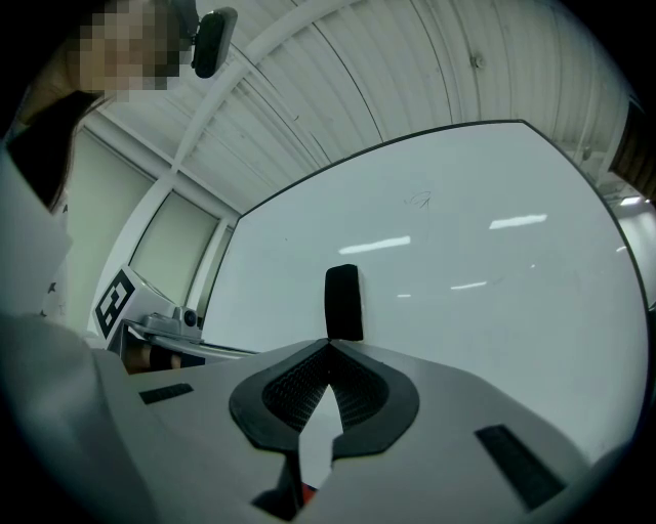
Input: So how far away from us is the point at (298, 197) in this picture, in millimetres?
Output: approximately 475 mm
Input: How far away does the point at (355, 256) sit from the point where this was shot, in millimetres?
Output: approximately 274 mm
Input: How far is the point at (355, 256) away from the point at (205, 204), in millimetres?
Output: approximately 2561 mm
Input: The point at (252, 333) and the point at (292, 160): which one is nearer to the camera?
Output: the point at (252, 333)
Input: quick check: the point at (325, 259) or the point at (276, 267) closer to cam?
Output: the point at (325, 259)
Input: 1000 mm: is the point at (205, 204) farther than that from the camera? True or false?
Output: true
